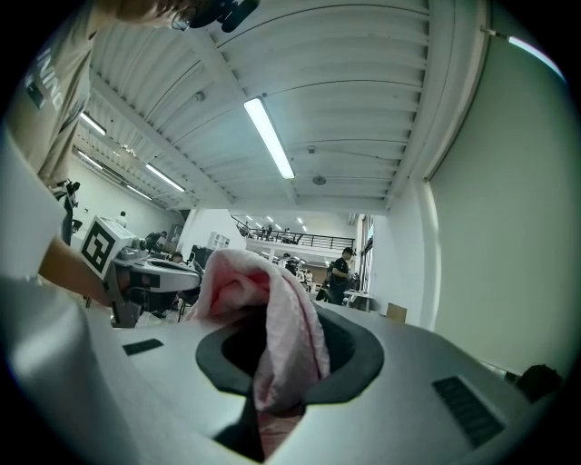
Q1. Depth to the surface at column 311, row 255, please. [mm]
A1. Maybe 6010 mm.

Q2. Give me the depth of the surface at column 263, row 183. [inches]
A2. Around 112 in.

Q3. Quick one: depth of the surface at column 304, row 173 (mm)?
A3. The camera is 2315 mm from the surface at column 304, row 173.

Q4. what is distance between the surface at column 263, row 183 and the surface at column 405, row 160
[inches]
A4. Roughly 102 in.

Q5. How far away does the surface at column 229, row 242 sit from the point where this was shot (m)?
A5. Depth: 5.26 m.

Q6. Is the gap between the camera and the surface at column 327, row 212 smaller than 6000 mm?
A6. Yes

